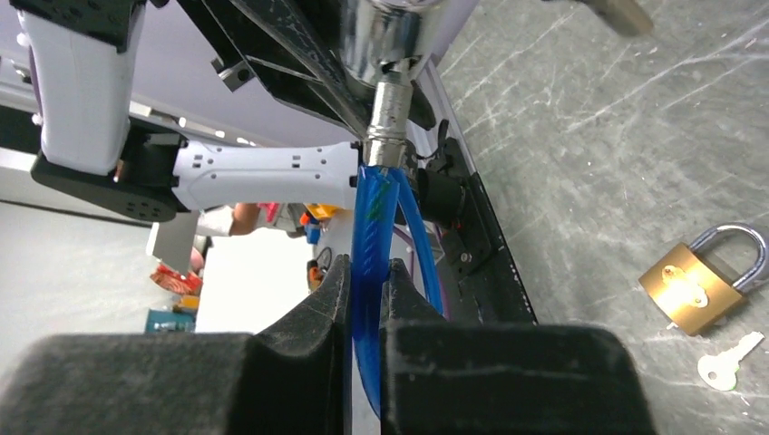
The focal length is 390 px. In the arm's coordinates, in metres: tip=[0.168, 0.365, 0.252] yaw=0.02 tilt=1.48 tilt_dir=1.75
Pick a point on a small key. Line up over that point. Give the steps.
Small key: at (716, 367)
Going straight down, the gripper lands at: (695, 333)
Gap right in the picture ~ -0.001 m
Gap up in the picture ~ -0.019 m
Picture right, in the arm's axes = (cos(yaw), sin(yaw)) = (cos(0.02), sin(0.02)) = (1.000, 0.020)
Picture up, in the arm's axes = (-sin(yaw), cos(yaw)) = (-0.020, 1.000)
Move = gap right * picture right + gap up * picture up = -0.001 * (1.000, 0.020) + (-0.019) * (-0.020, 1.000) = (-0.001, -0.019) m
Target = tip + move = (0.168, 0.365) + (-0.001, -0.019) = (0.167, 0.346) m
Length of the move = sqrt((-0.001)**2 + (-0.019)**2) = 0.019 m
Already lined up (within 0.02 m)? 0.019 < 0.02, so yes
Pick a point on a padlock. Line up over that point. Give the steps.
Padlock: at (690, 292)
Going straight down, the gripper lands at: (695, 333)
Gap right in the picture ~ 0.007 m
Gap up in the picture ~ 0.024 m
Picture right, in the arm's axes = (cos(yaw), sin(yaw)) = (cos(0.02), sin(0.02)) = (1.000, 0.020)
Picture up, in the arm's axes = (-sin(yaw), cos(yaw)) = (-0.020, 1.000)
Move = gap right * picture right + gap up * picture up = 0.007 * (1.000, 0.020) + 0.024 * (-0.020, 1.000) = (0.007, 0.024) m
Target = tip + move = (0.168, 0.365) + (0.007, 0.024) = (0.175, 0.389) m
Length of the move = sqrt(0.007**2 + 0.024**2) = 0.025 m
Already lined up (within 0.02 m)? 0.025 >= 0.02, so no
